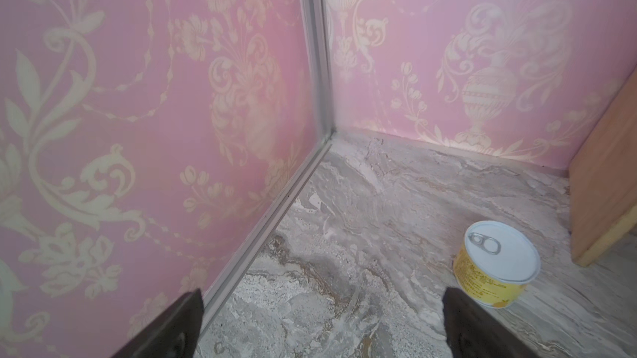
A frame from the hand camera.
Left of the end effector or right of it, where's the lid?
right
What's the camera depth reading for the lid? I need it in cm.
around 29cm
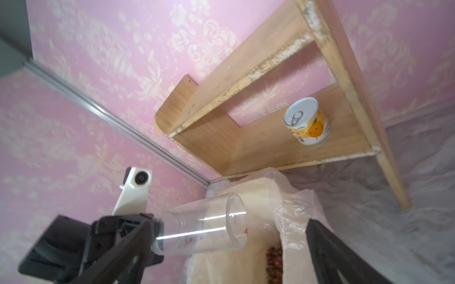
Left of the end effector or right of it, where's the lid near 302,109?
right
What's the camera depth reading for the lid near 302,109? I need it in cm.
around 33cm
